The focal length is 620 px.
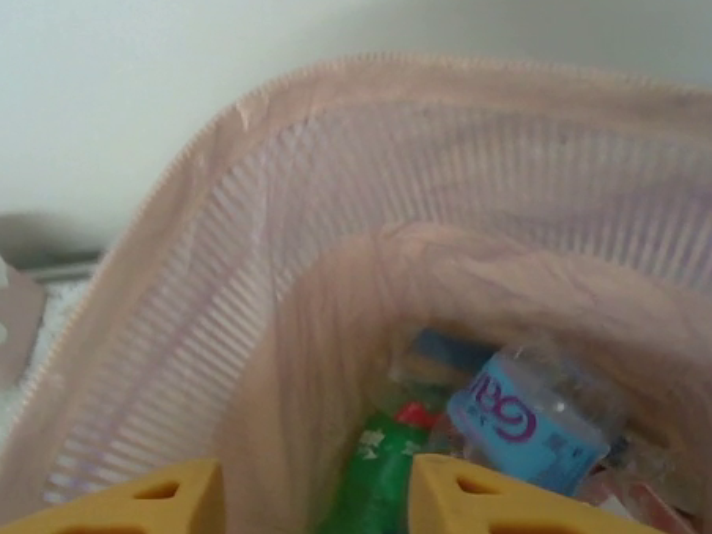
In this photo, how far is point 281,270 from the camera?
29.3 cm

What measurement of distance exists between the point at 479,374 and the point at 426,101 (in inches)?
6.69

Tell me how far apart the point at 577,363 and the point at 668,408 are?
53 millimetres

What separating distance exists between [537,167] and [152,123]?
342mm

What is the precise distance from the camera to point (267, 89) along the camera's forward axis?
230 mm

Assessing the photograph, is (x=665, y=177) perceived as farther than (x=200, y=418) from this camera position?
No

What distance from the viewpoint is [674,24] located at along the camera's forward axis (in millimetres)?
389

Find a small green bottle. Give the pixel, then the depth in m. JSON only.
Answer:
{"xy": [359, 508], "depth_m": 0.385}

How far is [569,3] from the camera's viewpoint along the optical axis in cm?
37.8

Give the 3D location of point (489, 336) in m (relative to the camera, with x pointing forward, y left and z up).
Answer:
(0.381, -0.080, -0.042)

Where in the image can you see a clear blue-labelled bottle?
[525,422]

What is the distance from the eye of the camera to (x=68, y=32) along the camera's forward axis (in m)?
0.40

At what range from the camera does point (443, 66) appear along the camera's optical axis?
8.53 inches

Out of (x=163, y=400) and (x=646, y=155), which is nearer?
(x=646, y=155)

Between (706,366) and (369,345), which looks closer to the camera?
(706,366)

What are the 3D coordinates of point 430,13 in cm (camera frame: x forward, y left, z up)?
(38.4, -4.6, 15.7)

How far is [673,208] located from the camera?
22.7 cm

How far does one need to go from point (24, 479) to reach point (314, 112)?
0.17 m

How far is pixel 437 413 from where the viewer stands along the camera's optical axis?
1.211 feet
